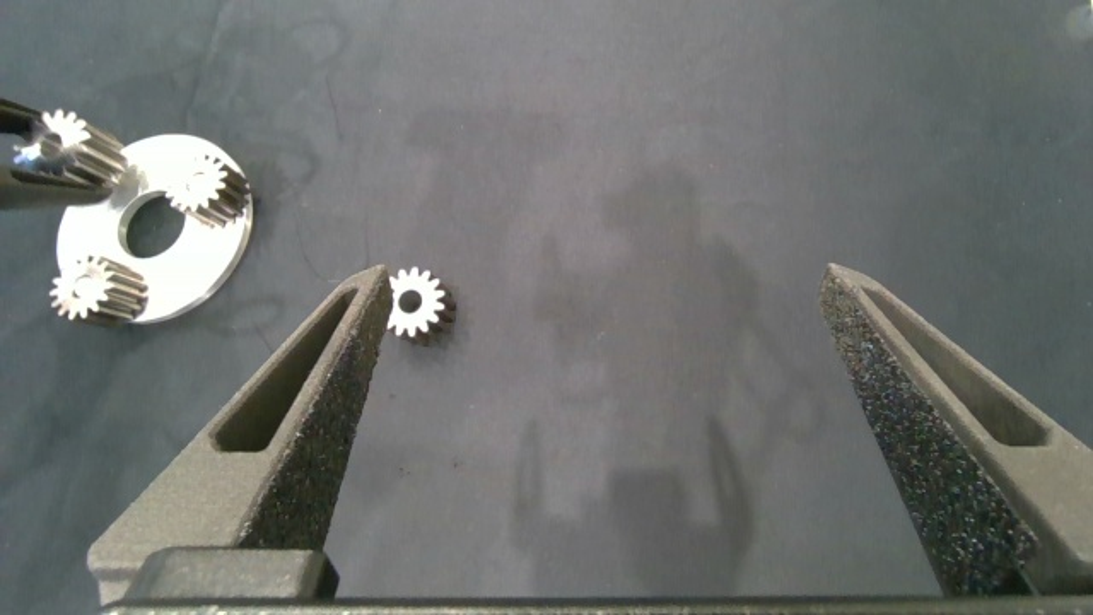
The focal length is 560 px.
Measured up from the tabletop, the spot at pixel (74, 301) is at 35 mm.
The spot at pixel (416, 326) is 25 mm above the tabletop.
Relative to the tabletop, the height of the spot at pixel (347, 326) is 236 mm.
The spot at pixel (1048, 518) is 254 mm above the tabletop.
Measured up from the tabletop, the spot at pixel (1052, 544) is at 254 mm.
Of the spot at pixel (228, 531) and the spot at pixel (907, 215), the spot at pixel (907, 215) is lower.
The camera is 331 mm above the tabletop.
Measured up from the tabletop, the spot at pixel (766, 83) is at 0 mm.
